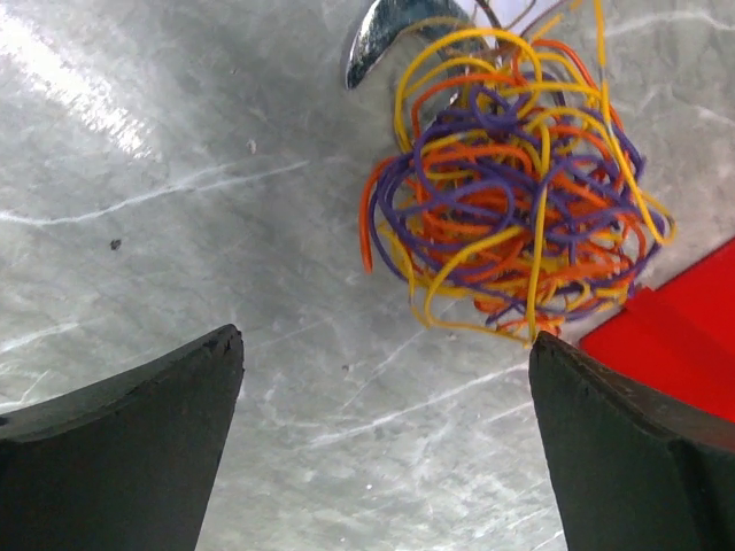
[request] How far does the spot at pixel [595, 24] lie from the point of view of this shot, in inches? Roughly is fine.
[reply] The distance between the lens and the spot at pixel [595, 24] is 6 inches.
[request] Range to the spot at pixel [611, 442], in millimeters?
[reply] Along the camera's viewing axis, the spot at pixel [611, 442] is 85 millimeters out.
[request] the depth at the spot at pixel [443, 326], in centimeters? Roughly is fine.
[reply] The camera sees the spot at pixel [443, 326] at a depth of 21 centimeters.
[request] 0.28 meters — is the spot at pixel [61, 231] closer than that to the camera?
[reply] yes
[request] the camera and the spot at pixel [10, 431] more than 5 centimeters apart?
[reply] yes
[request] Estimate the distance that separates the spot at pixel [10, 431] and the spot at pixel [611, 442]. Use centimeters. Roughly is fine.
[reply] The straight-line distance between the spot at pixel [10, 431] and the spot at pixel [611, 442] is 10 centimeters.
